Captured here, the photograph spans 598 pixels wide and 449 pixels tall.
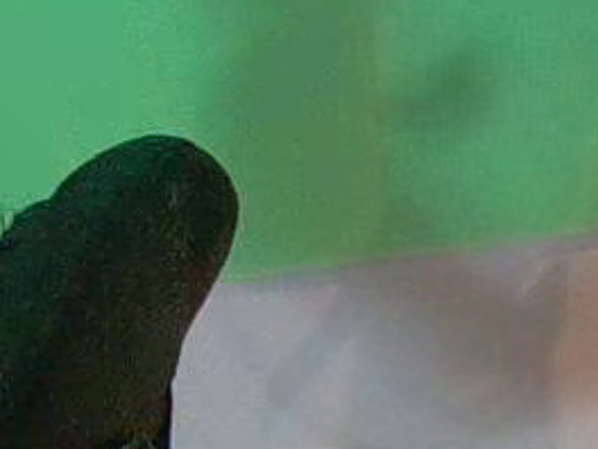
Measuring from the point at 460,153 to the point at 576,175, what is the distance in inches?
2.17

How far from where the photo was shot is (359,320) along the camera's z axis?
44.0 centimetres

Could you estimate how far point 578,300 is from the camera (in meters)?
0.44

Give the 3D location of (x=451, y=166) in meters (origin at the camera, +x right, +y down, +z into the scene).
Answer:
(0.064, -0.024, 0.381)

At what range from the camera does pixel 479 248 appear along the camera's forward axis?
0.41 meters

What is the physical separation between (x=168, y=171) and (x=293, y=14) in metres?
0.25

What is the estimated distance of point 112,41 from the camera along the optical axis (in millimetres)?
333

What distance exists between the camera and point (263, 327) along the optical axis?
43.8 centimetres

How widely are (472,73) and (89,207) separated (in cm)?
28.5

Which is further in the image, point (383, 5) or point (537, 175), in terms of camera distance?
point (537, 175)

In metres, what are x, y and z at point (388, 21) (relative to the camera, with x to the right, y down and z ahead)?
(0.033, -0.075, 0.334)

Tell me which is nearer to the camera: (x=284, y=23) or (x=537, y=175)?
(x=284, y=23)

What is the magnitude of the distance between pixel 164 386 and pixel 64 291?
0.065 feet

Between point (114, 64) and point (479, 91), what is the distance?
0.453 ft

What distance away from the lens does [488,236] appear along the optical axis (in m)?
0.41

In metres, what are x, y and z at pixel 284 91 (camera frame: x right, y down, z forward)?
(-0.005, -0.051, 0.352)

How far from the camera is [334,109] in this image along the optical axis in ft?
1.18

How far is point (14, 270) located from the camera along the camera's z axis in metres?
0.08

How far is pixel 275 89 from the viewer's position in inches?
13.83

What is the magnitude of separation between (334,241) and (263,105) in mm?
78
